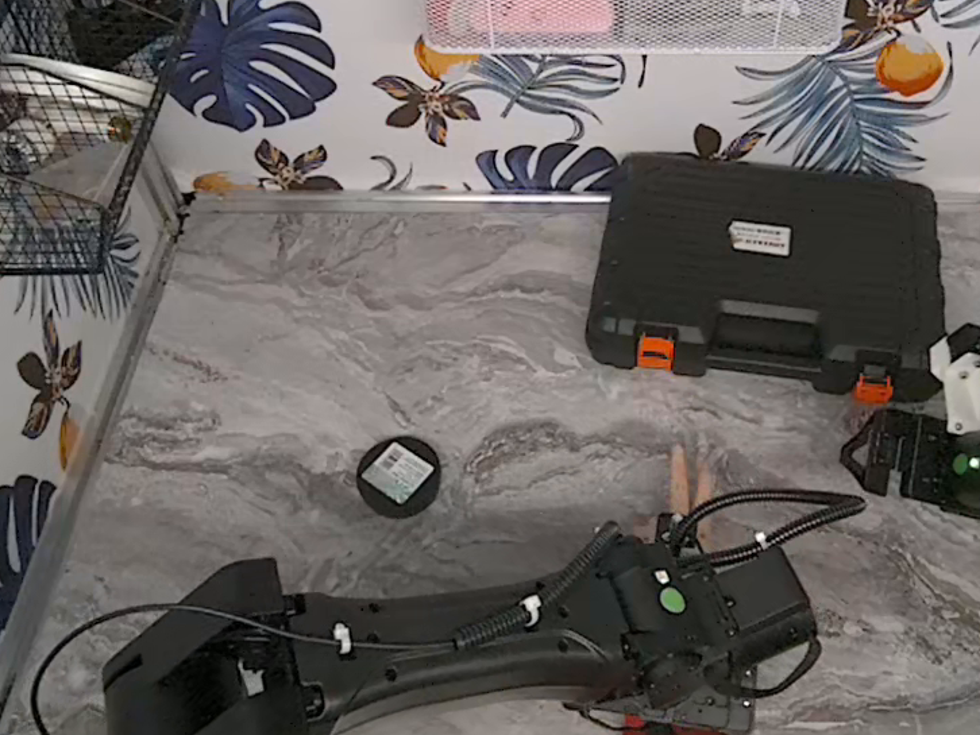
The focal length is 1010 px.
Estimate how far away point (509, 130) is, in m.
1.200
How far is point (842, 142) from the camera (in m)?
1.220
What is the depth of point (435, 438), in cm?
103.1
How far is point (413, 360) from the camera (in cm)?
109.4
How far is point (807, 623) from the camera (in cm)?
62.8
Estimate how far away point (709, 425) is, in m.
1.044
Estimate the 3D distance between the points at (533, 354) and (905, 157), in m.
0.525
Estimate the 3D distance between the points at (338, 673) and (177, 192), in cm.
95.0
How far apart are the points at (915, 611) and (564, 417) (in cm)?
38.5
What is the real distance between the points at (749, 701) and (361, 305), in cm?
63.7
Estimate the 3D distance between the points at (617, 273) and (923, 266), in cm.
33.4
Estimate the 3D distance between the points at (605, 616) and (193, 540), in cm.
58.1
